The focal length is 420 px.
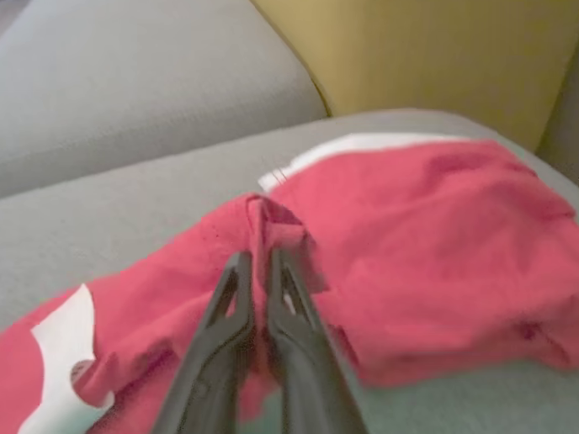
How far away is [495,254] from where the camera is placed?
0.687ft

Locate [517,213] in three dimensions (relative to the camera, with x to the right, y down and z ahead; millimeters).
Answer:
(122, -2, 232)

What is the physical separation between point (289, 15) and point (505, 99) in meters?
0.333

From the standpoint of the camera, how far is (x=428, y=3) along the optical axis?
1.474ft

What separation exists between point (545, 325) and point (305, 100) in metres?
0.428

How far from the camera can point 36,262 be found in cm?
26.5

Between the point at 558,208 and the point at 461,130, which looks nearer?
the point at 558,208

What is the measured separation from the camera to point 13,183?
47.4 cm

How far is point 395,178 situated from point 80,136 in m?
0.406

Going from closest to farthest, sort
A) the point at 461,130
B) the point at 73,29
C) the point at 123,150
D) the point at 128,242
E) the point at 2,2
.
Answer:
the point at 128,242 → the point at 461,130 → the point at 123,150 → the point at 73,29 → the point at 2,2

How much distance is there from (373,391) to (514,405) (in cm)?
6.1

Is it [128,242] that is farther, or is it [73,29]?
[73,29]

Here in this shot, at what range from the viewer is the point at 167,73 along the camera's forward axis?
1.789 feet

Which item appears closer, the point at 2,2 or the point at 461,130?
the point at 461,130

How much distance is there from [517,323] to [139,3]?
2.834ft

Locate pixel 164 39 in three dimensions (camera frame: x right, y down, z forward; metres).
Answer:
(-0.193, -0.275, 0.632)

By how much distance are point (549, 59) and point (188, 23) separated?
52.7cm

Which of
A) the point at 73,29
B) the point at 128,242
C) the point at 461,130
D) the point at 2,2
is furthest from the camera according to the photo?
the point at 2,2

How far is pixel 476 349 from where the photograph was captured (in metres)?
0.188

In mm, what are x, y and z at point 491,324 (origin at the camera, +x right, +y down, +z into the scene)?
(82, 44, 173)

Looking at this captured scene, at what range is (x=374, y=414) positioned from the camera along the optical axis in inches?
7.19

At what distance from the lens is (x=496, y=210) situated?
22.3 centimetres

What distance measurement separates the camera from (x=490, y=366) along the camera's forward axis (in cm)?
19.7
